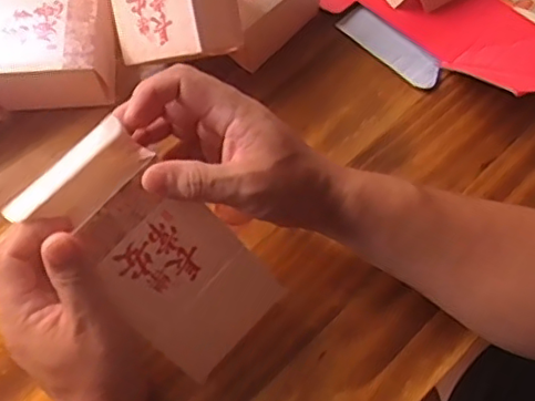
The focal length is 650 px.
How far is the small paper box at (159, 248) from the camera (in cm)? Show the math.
Edges: (54, 163), (240, 340)
Real size ≈ 15.7 cm
Size in pixels = sqrt((240 - 54)^2 + (340 - 163)^2) = 257 px
Distance = focal length * real size / size in pixels = 650 * 15.7 / 257 = 39.7 cm
